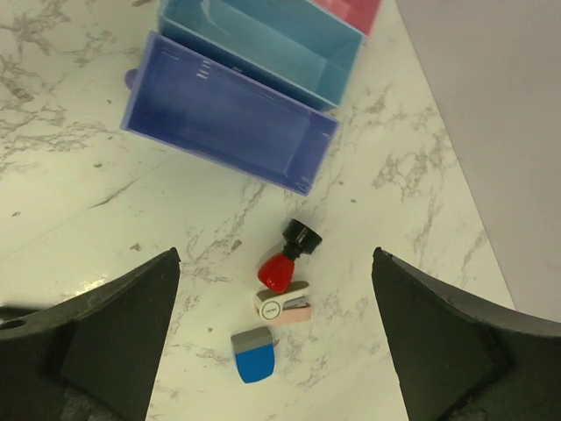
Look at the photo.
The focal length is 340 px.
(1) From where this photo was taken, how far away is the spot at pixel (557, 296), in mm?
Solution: 462 millimeters
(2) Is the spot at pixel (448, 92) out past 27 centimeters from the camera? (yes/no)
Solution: yes
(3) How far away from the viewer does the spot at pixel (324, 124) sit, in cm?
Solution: 32.9 centimeters
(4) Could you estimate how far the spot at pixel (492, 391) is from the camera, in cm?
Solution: 6.7 centimeters
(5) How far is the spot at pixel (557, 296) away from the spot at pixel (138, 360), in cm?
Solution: 55.7 centimeters
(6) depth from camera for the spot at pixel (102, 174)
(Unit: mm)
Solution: 318 millimeters
